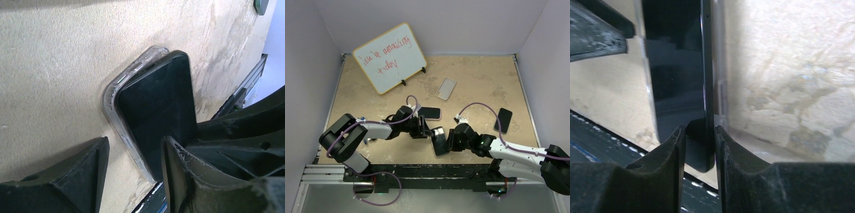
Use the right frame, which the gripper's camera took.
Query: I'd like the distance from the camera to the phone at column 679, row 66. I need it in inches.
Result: 5.6 inches, roughly.
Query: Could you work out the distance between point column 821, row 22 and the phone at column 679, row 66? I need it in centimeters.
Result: I get 9.3 centimeters.
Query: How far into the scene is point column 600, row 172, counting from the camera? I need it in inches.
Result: Approximately 1.3 inches.
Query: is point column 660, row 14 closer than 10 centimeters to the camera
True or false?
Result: false
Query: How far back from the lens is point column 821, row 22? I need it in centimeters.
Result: Approximately 11.3 centimeters.
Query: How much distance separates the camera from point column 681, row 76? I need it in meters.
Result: Its depth is about 0.145 meters.
